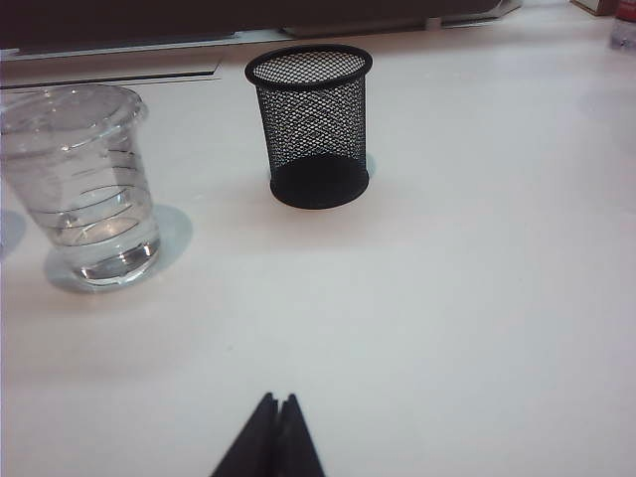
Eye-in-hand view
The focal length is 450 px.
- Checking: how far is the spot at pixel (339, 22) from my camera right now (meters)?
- Somewhere near 0.698 meters.
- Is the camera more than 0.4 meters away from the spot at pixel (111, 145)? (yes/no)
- No
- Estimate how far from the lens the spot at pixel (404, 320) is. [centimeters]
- Its depth is about 25.9 centimeters.
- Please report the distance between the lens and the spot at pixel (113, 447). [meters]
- That's 0.211 meters.
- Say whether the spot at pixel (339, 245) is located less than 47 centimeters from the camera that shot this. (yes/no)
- Yes
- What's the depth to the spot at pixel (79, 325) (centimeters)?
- That's 27.1 centimeters.
